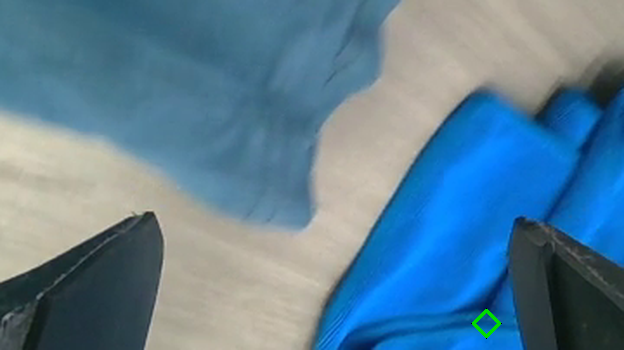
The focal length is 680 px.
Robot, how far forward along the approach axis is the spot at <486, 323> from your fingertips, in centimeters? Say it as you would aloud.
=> Six centimetres
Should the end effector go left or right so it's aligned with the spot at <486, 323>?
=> Right
